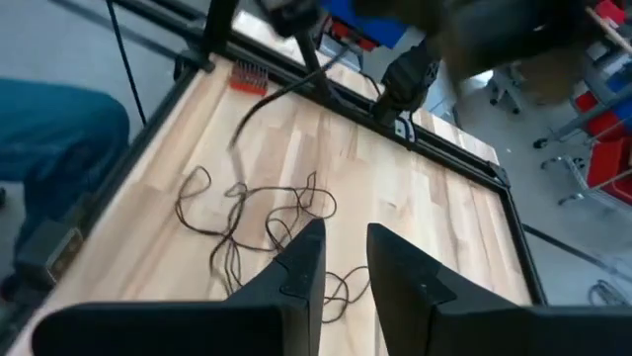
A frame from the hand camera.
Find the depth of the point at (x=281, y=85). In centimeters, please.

61.9 centimeters

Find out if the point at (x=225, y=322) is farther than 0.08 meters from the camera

nope

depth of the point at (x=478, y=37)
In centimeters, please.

14.6 centimeters

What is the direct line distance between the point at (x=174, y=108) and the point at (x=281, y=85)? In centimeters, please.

21.7 centimeters

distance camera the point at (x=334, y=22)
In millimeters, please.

1948 millimeters

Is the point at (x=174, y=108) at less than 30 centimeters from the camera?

nope

